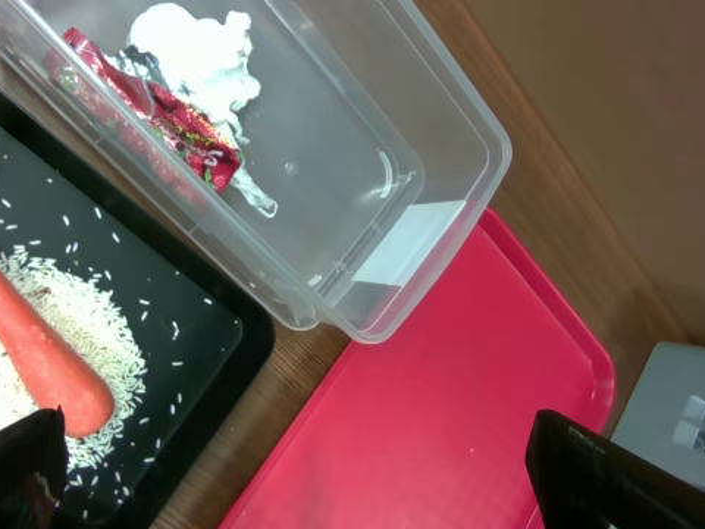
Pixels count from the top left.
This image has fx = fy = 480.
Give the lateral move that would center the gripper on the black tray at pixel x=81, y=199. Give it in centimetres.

left by 14 cm

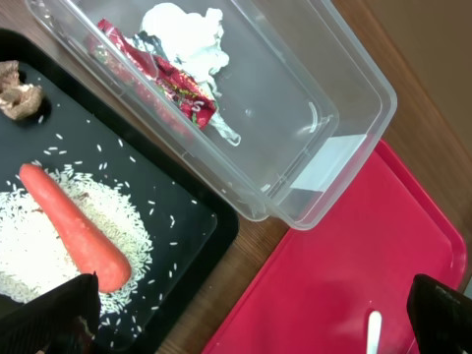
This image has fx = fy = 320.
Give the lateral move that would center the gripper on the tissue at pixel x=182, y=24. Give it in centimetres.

left by 7 cm

